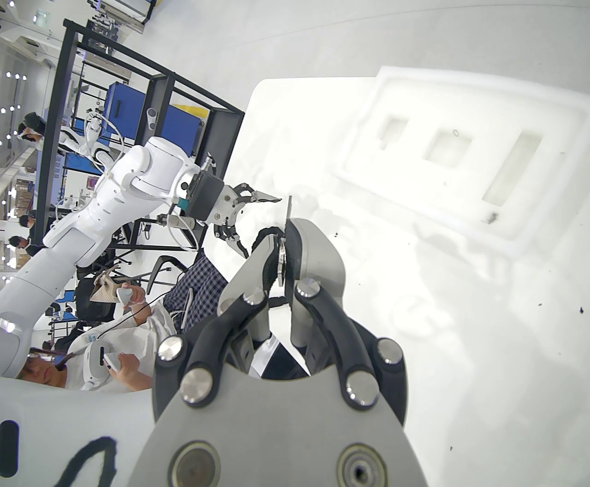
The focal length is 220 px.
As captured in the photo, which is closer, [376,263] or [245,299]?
[245,299]

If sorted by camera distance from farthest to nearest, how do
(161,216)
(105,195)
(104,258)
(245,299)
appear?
(104,258) > (161,216) > (105,195) > (245,299)

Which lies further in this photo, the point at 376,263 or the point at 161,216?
the point at 161,216

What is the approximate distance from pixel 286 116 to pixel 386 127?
297 millimetres

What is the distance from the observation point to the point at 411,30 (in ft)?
3.149

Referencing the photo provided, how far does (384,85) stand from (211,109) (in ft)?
3.973

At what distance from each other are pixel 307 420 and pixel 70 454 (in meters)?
0.441

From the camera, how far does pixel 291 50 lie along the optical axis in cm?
148.0

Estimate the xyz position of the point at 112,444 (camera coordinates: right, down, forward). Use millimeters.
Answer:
(-264, 318, 297)

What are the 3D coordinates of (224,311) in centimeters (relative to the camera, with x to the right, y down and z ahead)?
(-2.4, 2.9, 8.3)

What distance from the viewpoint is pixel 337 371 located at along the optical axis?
2.45 inches

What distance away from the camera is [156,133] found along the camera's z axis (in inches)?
35.82

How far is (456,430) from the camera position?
0.287 metres

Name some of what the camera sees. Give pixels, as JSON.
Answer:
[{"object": "key", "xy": [281, 257]}]

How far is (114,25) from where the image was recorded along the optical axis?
345.4cm

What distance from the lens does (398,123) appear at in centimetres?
35.5

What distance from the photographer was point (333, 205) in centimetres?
46.0

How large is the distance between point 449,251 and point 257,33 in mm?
2306
